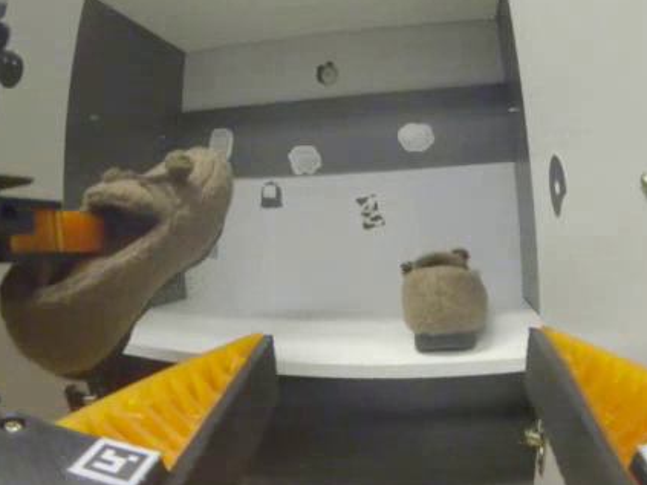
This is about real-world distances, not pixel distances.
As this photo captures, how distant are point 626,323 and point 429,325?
253mm

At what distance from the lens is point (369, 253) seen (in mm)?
683

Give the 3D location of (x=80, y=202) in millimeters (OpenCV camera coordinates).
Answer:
(-281, -37, 517)

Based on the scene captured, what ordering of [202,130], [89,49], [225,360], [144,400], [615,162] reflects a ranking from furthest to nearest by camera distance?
[202,130] > [89,49] > [615,162] > [225,360] > [144,400]

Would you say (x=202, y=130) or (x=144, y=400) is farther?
(x=202, y=130)

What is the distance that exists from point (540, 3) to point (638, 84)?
0.159m

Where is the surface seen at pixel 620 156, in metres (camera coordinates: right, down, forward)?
(0.112, -0.032, 0.158)

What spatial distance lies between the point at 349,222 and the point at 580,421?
596mm

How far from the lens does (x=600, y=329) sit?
19.8cm

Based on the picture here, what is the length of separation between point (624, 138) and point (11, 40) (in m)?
0.507

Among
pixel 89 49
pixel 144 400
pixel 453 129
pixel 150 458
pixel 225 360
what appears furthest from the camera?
pixel 453 129

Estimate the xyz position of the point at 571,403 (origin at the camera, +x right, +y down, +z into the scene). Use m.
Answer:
(0.057, 0.048, 0.105)

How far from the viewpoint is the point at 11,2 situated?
0.357 meters

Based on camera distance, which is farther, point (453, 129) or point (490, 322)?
point (453, 129)

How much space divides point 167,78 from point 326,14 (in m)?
0.276

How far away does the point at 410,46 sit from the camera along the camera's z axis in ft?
2.091

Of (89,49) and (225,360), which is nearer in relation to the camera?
(225,360)

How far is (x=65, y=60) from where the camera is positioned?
0.458 metres

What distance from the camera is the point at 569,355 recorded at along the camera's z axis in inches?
4.95

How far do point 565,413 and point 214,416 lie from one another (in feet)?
0.277

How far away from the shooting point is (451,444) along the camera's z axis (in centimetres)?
54.5

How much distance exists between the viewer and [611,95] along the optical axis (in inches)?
6.17

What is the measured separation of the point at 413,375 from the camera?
1.297 feet
